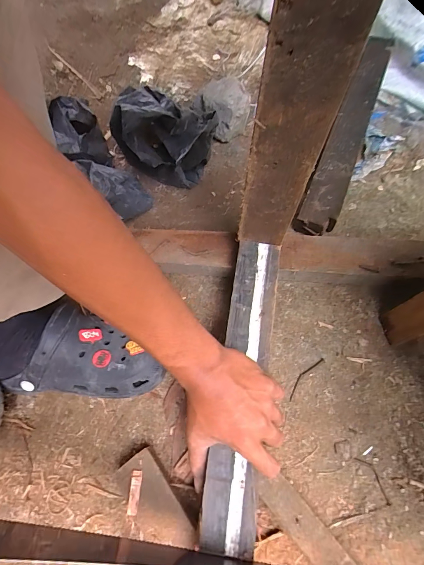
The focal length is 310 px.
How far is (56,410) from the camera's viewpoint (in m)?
0.415

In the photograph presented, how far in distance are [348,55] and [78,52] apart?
2.762ft

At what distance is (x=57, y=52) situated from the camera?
2.592 ft

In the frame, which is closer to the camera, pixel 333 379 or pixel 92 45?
pixel 333 379

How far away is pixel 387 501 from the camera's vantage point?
0.356 meters

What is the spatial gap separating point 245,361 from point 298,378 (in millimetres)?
120

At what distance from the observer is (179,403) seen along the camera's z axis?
40.7 cm

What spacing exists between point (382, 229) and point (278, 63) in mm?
367

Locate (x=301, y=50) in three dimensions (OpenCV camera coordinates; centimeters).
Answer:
(5.9, -15.3, 20.7)

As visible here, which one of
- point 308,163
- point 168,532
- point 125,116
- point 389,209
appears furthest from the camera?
point 389,209

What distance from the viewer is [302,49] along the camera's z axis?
0.676 feet

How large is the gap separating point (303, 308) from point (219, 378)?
0.196m

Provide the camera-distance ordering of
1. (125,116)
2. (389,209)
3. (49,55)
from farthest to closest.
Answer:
(49,55)
(389,209)
(125,116)

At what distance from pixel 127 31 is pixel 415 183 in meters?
0.877

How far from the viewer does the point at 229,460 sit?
318 millimetres

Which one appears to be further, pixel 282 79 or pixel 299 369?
pixel 299 369

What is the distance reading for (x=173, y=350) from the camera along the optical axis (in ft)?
0.917

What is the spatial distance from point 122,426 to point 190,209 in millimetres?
348

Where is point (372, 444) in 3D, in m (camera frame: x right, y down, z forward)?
(0.195, 0.197, 0.380)

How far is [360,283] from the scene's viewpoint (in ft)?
1.472

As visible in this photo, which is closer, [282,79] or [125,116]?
[282,79]

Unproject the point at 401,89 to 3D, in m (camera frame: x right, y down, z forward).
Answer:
(0.387, -0.396, 0.641)

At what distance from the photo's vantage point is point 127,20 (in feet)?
2.841
